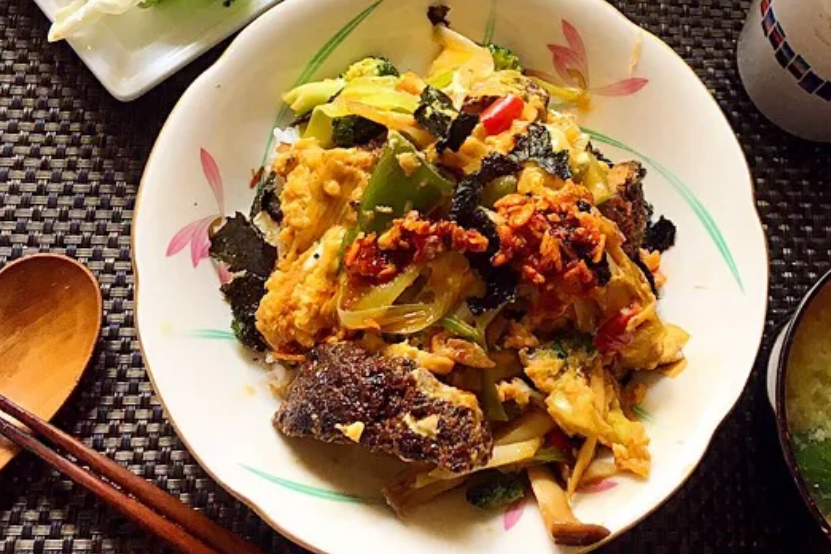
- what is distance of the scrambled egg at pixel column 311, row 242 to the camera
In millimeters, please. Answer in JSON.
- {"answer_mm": 475}
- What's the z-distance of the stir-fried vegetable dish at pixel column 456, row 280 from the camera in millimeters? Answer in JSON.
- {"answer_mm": 463}
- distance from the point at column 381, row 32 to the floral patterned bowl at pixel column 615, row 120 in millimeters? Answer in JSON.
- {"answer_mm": 86}
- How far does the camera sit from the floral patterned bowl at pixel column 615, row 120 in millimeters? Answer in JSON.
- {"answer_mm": 517}
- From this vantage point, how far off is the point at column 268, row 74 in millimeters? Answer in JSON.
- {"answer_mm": 495}
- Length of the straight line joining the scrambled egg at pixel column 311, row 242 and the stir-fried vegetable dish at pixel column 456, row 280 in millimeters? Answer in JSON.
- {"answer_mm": 49}
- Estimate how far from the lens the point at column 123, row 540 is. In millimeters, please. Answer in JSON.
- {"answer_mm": 487}
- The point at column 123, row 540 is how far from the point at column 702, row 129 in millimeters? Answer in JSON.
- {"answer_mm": 232}
